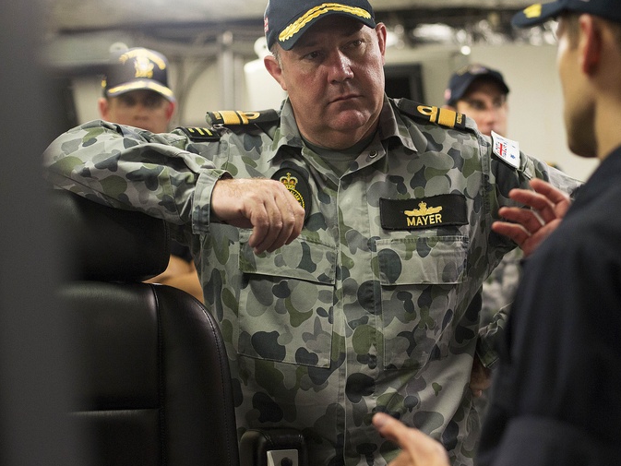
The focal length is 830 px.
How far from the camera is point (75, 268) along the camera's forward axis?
1.28 metres

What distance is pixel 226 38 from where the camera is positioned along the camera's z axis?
470 centimetres

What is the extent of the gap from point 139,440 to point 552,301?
0.80 metres

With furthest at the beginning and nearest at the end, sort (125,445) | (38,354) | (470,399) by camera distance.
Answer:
(470,399), (125,445), (38,354)

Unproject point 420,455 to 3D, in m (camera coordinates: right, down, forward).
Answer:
(0.11, 0.22, 0.81)

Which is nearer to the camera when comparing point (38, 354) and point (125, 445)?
point (38, 354)

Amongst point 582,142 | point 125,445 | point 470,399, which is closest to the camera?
point 582,142

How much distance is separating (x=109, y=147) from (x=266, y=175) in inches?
11.3

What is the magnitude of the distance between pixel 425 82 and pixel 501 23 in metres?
1.53

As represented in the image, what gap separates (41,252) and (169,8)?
14.9 feet

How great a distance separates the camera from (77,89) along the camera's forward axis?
1.53 feet

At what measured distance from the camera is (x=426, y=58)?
3.34 meters

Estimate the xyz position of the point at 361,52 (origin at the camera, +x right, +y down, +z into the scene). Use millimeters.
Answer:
(91, -322, 1476)

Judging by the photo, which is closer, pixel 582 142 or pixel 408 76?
pixel 582 142

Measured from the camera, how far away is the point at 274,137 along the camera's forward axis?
155cm

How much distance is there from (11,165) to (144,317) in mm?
927

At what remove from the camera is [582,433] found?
2.08ft

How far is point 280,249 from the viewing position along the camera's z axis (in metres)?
1.45

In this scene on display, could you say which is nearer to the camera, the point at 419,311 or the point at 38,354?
the point at 38,354

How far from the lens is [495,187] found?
59.2 inches

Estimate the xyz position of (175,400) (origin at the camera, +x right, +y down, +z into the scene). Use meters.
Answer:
(-0.20, 0.25, 1.28)

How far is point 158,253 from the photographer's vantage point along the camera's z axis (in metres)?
1.31

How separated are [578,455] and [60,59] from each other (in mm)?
468
